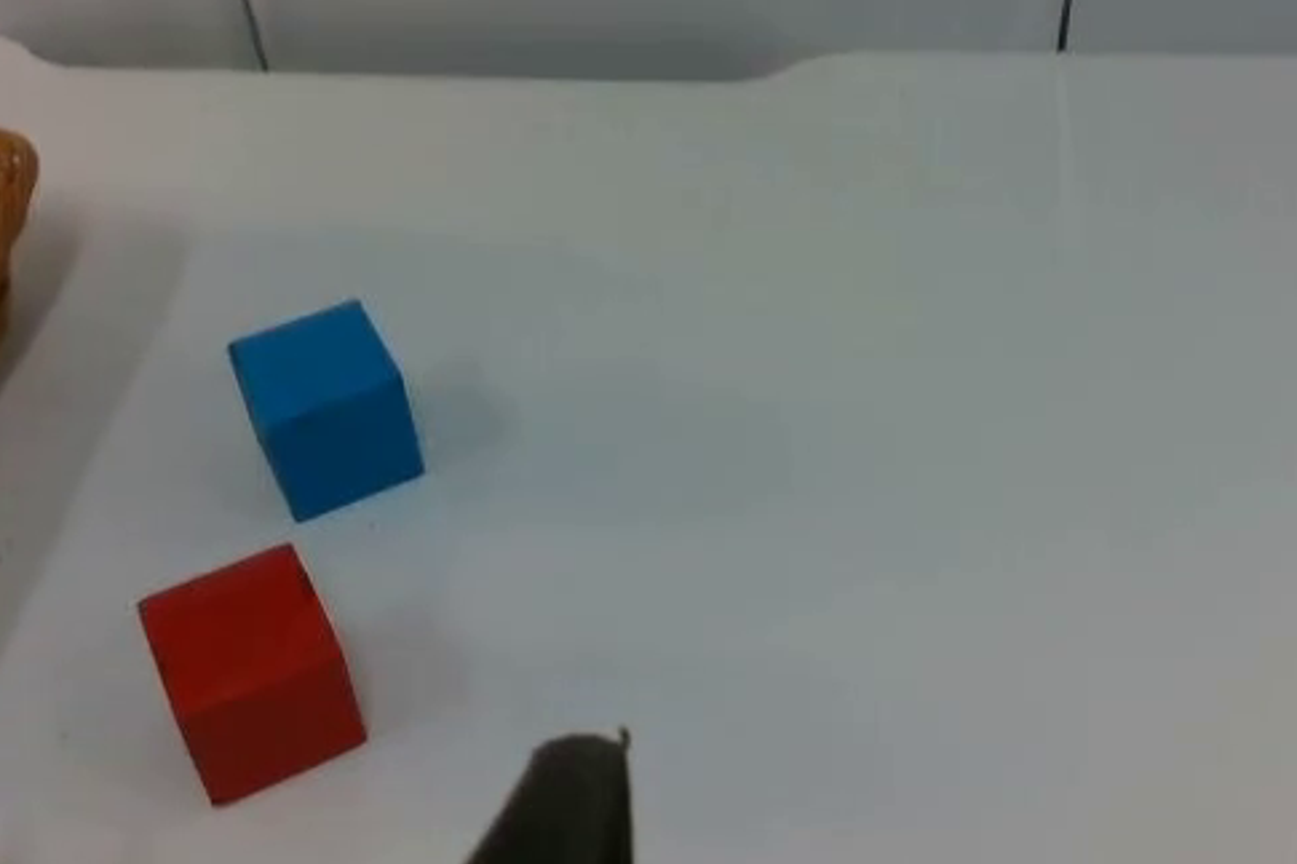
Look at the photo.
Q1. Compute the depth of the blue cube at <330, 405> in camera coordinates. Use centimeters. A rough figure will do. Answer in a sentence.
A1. The photo places the blue cube at <330, 405> at a depth of 56 cm.

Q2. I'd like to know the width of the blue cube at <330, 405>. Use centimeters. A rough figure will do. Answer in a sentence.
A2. Width-wise, the blue cube at <330, 405> comes in at 5 cm.

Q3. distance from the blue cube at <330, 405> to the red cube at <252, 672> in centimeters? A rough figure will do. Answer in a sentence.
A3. The vector from the blue cube at <330, 405> to the red cube at <252, 672> has a length of 11 cm.

